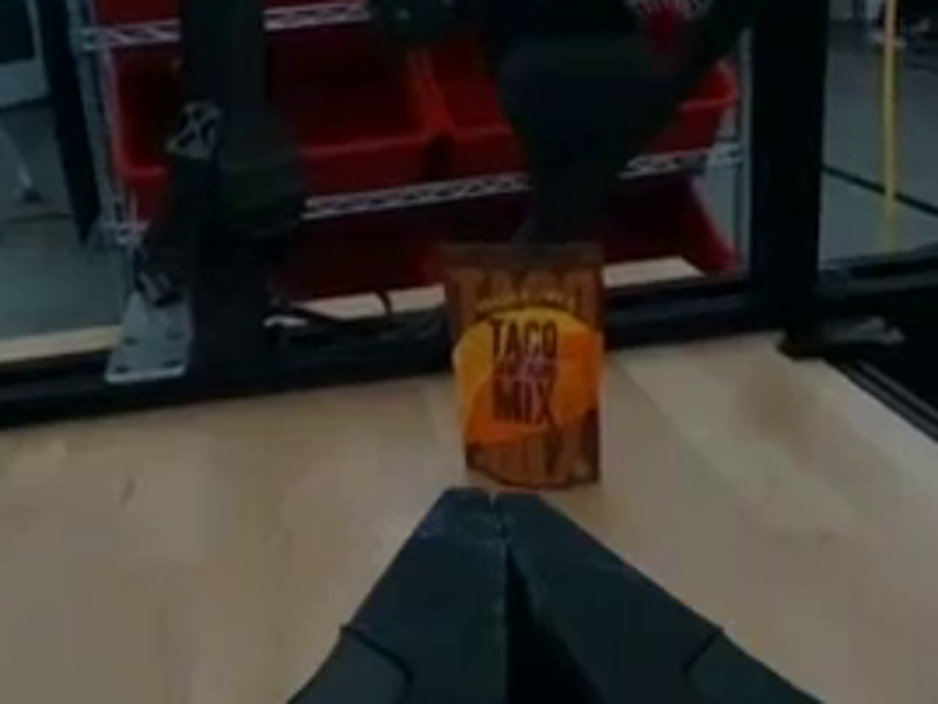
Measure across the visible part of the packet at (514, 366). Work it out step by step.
Physical span ≈ 7.4 cm
Opposite edges: (454, 369), (605, 362)
Span in pixels = sqrt((605 - 454)^2 + (369 - 362)^2) = 151 px
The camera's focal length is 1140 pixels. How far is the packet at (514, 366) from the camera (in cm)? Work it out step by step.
Distance = focal length * physical span / span in pixels = 1140 * 7.4 / 151 = 55.9 cm
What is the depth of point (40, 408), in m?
0.71
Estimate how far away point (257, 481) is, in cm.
61.1
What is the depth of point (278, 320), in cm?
75.8
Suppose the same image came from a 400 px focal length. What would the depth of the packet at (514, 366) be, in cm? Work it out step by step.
Distance = focal length * physical span / span in pixels = 400 * 7.4 / 151 = 19.6 cm
